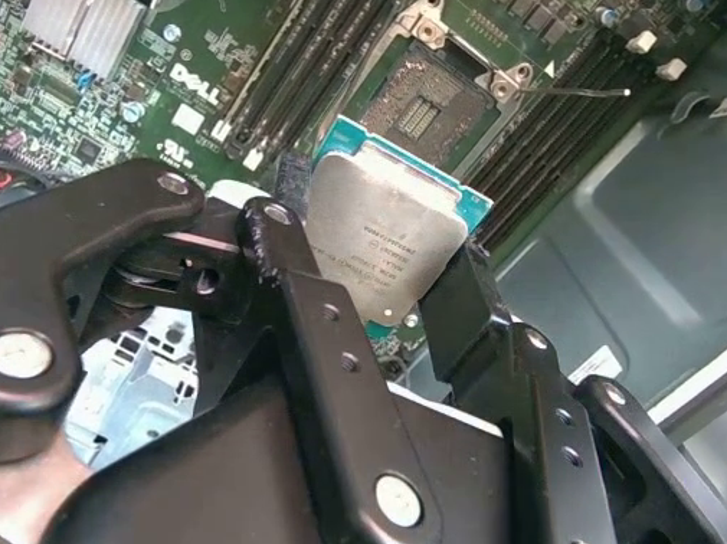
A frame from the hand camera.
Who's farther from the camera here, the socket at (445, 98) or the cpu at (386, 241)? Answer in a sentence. Measured from the camera, the farther of the socket at (445, 98) and the cpu at (386, 241) is the socket.
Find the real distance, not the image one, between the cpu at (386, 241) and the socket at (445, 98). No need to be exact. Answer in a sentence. A straight line from the cpu at (386, 241) to the socket at (445, 98) would be 17 centimeters long.
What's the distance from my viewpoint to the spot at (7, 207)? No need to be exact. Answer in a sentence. The spot at (7, 207) is at a depth of 7 centimeters.
